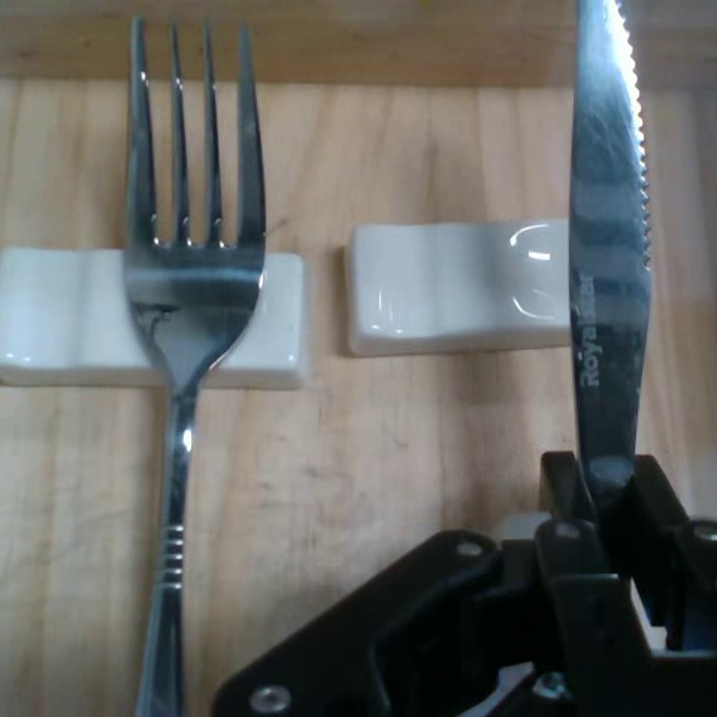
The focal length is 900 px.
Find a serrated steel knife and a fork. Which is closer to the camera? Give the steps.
Serrated steel knife: at (611, 286), depth ≈ 16.6 cm
Fork: at (190, 299), depth ≈ 22.3 cm
Comparison: 16.6 < 22.3
Closer: serrated steel knife
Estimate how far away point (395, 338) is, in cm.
23.6
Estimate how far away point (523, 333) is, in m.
0.24
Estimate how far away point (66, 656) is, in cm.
21.8
